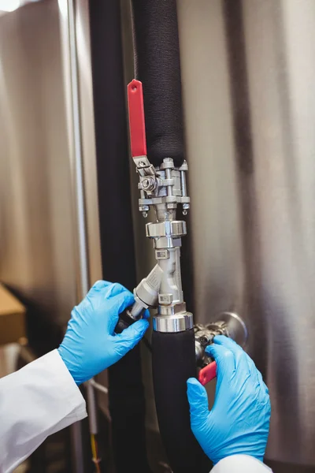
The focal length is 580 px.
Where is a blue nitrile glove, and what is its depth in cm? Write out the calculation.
Pixel: (231, 406)
Endpoints: (228, 338), (233, 453)
Size in the image = sqrt((233 - 228)**2 + (453 - 338)**2) = 115 px
Physical size ~ 14.5 cm
Distance from the camera = focal length * physical size / size in the image = 580 * 14.5 / 115 = 73.1 cm
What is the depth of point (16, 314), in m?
1.020
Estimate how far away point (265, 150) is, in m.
0.817
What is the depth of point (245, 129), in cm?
83.4
